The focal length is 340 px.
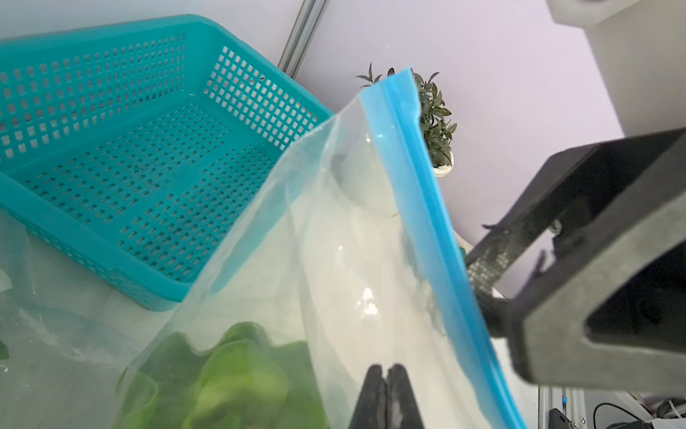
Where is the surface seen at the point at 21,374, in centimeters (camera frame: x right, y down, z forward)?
(-23.1, 10.9, 29.4)

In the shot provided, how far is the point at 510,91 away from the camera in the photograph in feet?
1.78

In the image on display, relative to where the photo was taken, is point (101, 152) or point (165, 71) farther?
point (165, 71)

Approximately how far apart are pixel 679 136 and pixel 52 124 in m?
0.50

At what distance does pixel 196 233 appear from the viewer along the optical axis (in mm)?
418

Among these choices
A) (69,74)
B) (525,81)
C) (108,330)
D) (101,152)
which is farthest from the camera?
(525,81)

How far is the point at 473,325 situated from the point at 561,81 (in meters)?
0.57

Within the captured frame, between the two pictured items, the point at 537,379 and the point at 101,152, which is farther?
the point at 101,152

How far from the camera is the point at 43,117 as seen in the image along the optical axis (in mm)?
374

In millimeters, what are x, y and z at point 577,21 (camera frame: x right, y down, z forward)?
(75, -58, 95)

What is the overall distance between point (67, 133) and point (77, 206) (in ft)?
0.28

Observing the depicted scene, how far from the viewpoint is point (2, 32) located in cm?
35.4

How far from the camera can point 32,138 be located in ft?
1.22

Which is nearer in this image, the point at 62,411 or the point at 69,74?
the point at 62,411

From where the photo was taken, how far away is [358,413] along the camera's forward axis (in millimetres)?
78

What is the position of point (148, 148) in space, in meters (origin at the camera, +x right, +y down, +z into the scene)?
(-0.236, -0.079, 0.459)

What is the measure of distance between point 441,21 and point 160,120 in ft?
1.51

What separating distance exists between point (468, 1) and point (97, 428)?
0.66 m

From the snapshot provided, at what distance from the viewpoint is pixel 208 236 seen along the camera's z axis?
42.5 cm

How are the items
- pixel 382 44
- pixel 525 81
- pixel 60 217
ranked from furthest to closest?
pixel 382 44
pixel 525 81
pixel 60 217

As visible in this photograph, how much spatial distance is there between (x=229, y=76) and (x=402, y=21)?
0.31 metres

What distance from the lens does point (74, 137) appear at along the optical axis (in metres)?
0.41

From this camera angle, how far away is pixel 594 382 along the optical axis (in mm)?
77
